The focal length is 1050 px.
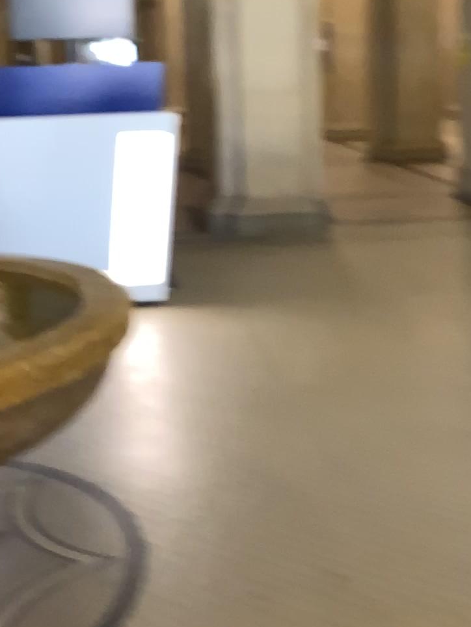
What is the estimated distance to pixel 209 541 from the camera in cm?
326

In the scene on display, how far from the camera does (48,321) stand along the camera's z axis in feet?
10.3

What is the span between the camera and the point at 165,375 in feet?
15.9

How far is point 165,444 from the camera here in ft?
13.3

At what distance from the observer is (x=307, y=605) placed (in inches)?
114

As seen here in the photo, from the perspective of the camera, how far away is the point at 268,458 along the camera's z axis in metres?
3.89
